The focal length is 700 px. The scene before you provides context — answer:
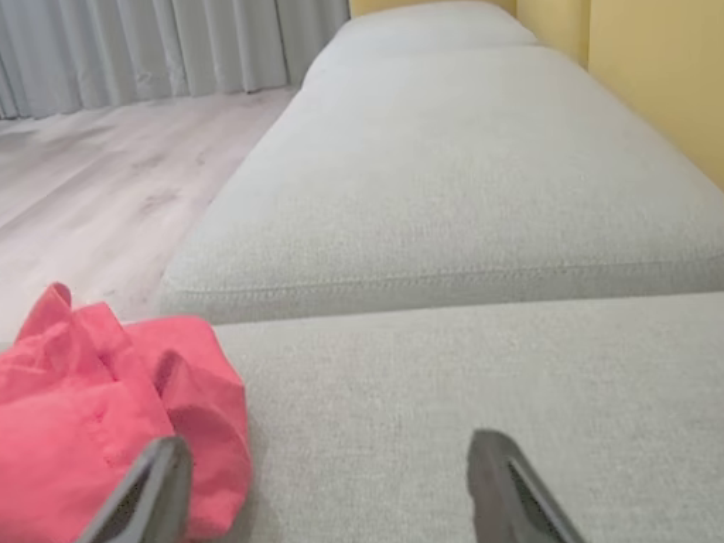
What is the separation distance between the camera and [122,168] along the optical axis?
99.35 inches

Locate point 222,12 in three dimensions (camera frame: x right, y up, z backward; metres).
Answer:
(-0.680, 1.236, -3.605)

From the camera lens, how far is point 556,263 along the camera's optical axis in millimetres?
590

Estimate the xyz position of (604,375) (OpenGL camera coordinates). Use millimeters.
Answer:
(119, -52, -348)

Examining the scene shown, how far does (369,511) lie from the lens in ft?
0.86

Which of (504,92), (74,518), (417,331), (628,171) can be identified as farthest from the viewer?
(504,92)

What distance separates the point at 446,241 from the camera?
620 millimetres

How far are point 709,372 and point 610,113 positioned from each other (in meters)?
0.65

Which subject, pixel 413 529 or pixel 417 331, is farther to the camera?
pixel 417 331

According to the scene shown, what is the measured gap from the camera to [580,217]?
0.63m

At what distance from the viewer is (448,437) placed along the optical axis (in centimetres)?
30.4

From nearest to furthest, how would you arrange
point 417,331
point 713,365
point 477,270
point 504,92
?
point 713,365
point 417,331
point 477,270
point 504,92

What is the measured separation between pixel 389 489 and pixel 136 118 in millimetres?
3396

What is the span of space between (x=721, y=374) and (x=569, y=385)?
0.07 metres

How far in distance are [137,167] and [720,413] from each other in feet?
7.94

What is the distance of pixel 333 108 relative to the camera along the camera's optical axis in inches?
43.49

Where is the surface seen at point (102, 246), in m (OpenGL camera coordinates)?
(-0.660, 0.063, -1.777)

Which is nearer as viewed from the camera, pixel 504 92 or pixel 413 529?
pixel 413 529

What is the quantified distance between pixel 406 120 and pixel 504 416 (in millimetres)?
679

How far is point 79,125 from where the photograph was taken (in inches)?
135.29

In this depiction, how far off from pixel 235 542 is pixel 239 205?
1.754ft

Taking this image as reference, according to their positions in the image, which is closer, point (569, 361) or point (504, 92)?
point (569, 361)

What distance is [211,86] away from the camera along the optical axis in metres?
3.74
